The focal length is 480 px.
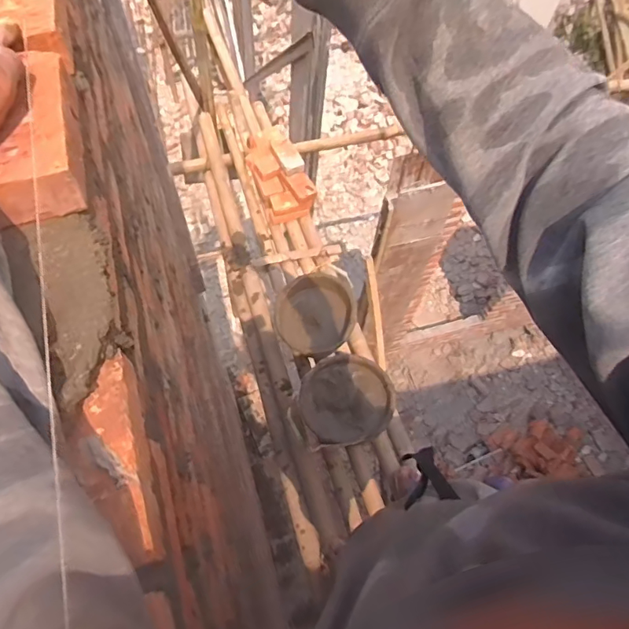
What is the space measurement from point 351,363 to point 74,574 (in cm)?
122.0

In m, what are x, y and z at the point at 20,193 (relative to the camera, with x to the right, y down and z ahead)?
(-0.212, -0.088, 0.348)

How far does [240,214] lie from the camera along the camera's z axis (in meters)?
1.807

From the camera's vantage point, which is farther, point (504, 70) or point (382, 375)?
point (382, 375)

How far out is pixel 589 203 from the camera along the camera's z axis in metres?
0.299

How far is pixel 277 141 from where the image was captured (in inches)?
70.98

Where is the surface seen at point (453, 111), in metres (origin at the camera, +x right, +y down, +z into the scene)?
(0.086, -0.126, 0.300)

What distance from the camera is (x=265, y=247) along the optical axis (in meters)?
1.796

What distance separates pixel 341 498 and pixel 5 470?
50.20 inches

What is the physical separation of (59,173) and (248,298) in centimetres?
135.1

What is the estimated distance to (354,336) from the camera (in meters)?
1.643

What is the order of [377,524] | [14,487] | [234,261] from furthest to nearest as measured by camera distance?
1. [234,261]
2. [377,524]
3. [14,487]

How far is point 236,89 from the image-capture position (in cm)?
204.2

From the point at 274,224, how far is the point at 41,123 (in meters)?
1.490

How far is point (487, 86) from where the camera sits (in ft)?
0.948

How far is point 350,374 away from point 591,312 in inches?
45.51

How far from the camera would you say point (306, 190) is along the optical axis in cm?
176.6

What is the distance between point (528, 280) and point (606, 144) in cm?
9.6

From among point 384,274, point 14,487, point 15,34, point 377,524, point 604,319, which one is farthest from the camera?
point 384,274

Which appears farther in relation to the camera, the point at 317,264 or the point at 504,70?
the point at 317,264

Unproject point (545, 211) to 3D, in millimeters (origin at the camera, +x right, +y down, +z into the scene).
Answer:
(152, -68, 318)

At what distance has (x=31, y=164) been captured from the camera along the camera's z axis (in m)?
0.348

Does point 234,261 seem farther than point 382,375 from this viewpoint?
Yes
